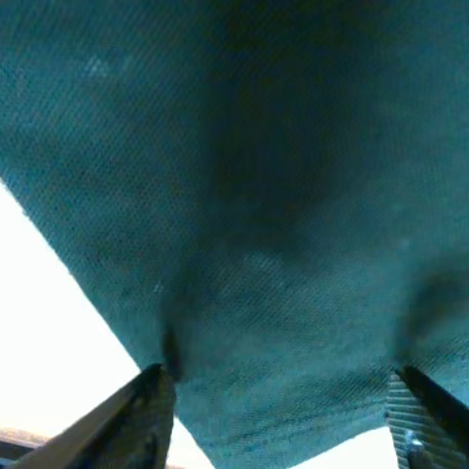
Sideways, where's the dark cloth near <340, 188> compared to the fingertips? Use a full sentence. The lateral shift required before the jaws line up with the dark cloth near <340, 188> is 0.012m to the right.
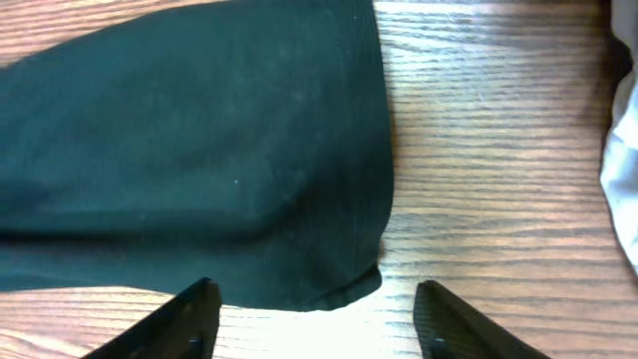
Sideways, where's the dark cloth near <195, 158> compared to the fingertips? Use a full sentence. The lateral shift required before the jaws line up with the dark cloth near <195, 158> is 0.068m to the left.
